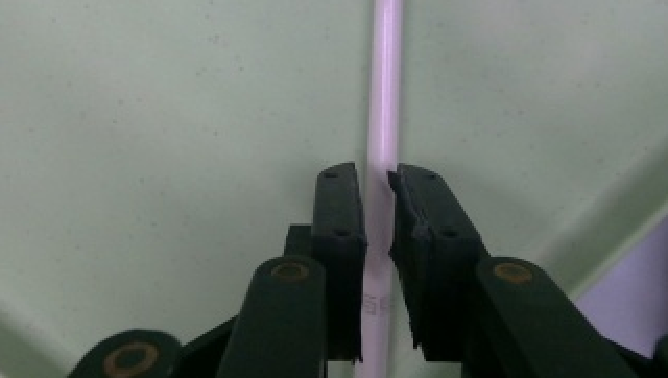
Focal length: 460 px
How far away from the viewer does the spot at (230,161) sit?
11.7 cm
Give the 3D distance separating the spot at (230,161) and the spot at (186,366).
6.6 cm
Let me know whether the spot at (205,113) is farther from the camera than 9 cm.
Yep
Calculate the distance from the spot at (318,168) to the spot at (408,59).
3.5 cm
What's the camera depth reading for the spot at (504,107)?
11.2 cm
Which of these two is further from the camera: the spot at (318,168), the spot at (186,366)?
The spot at (318,168)
